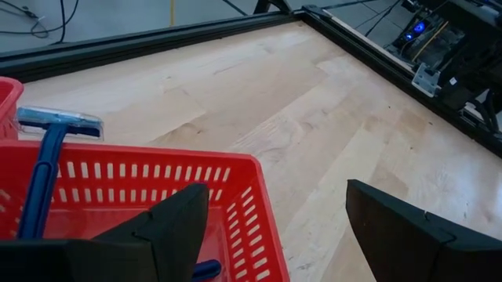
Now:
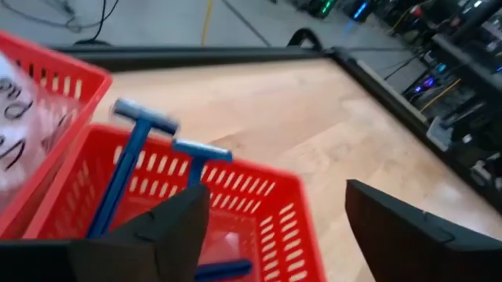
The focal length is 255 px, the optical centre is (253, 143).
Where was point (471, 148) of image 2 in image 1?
[457, 90]
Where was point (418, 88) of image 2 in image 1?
[410, 35]
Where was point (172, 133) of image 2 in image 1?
[95, 135]
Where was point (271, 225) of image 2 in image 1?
[235, 211]
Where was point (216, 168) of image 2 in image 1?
[157, 164]
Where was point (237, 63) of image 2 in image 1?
[192, 42]
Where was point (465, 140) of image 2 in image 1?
[452, 83]
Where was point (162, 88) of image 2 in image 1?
[107, 84]
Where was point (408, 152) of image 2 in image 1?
[391, 105]
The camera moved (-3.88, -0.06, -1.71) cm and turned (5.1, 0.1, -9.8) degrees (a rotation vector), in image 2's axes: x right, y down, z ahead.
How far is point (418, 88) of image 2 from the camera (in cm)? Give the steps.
Match in image 1: (410, 35)
Lens distortion: small
With the camera's turn undone = (410, 35) rotated by (-5.1, -0.1, 9.8) degrees = (419, 88)
Shift in x = 419 − 418 = 1 px, too small to triangulate
Depth by eye ≈ 352.5 cm
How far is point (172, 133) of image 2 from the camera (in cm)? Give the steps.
Match in image 1: (95, 135)
Lens distortion: small
With the camera's turn undone = (95, 135) rotated by (-5.1, -0.1, 9.8) degrees = (97, 131)
Shift in x = 97 − 172 = -75 px
Pixels from centre = 97 − 253 = -156 px
Depth = (focal length × move right − pixels from centre × move ahead) ÷ shift = (255 × (-3.88) − (-156) × (-1.71)) ÷ (-75) = (-989.4 − 266.76) ÷ (-75) = -1256.16 ÷ (-75) = 16.7 cm
